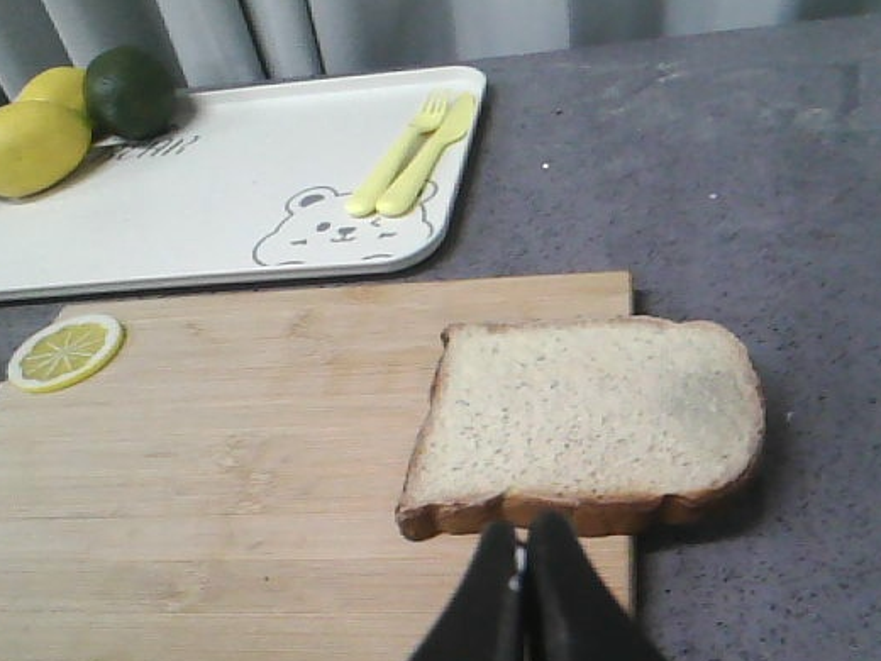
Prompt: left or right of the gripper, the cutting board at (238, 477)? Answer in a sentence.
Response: To center on the cutting board, the arm must translate left.

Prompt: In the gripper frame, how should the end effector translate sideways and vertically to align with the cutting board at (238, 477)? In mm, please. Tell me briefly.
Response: Move 126 millimeters to the left and 106 millimeters down.

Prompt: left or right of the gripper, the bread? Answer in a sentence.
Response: To center on the bread, the arm must translate right.

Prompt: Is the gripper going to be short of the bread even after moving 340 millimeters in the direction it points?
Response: no

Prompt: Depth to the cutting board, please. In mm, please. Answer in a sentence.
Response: The photo places the cutting board at a depth of 363 millimeters.

